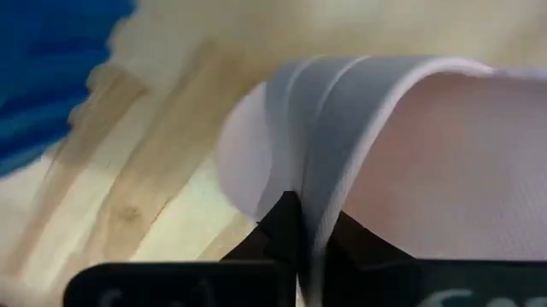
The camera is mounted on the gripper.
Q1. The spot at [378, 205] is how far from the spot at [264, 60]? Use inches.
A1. About 4.1 inches

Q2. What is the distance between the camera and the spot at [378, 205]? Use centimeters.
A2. About 13.7 centimeters

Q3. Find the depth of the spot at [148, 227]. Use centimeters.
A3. About 22.3 centimeters

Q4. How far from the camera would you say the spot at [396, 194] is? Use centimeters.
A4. About 13.6 centimeters

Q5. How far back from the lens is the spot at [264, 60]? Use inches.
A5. About 6.6 inches

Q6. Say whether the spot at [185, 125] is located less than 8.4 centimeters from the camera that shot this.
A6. No

